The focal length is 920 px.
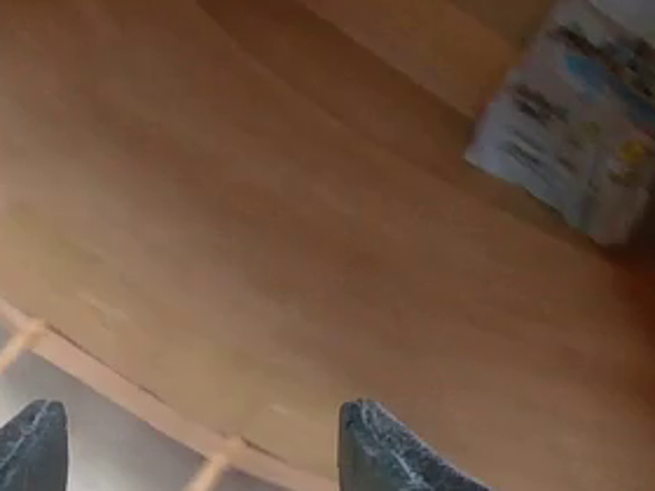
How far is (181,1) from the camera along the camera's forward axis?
1.430 feet

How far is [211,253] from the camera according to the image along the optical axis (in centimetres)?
33.7

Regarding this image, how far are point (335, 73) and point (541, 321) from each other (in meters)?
0.154

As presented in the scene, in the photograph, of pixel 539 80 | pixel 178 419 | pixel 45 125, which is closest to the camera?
pixel 178 419

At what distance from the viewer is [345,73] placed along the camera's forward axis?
17.61 inches

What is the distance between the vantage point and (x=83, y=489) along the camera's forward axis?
318mm

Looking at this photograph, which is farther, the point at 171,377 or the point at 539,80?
the point at 539,80

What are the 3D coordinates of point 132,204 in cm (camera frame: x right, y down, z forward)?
(-7.3, -1.5, 33.9)

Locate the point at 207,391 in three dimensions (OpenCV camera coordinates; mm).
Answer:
(-37, 45, 280)

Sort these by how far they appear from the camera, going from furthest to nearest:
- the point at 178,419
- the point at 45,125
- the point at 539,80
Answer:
the point at 539,80 → the point at 45,125 → the point at 178,419

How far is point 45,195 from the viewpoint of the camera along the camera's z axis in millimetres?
318

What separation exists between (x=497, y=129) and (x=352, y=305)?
13.7cm

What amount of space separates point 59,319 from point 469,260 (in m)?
0.182

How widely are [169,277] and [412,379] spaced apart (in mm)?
92

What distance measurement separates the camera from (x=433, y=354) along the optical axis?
34.1cm

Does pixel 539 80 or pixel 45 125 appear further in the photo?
pixel 539 80

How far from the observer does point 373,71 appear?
1.488ft

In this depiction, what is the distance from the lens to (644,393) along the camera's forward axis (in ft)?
1.141

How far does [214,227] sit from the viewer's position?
349 millimetres

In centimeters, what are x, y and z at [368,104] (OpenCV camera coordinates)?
(1.8, -6.5, 44.1)

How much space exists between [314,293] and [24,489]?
0.241 metres

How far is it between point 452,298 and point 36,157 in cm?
16.9

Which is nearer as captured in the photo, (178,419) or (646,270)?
(178,419)
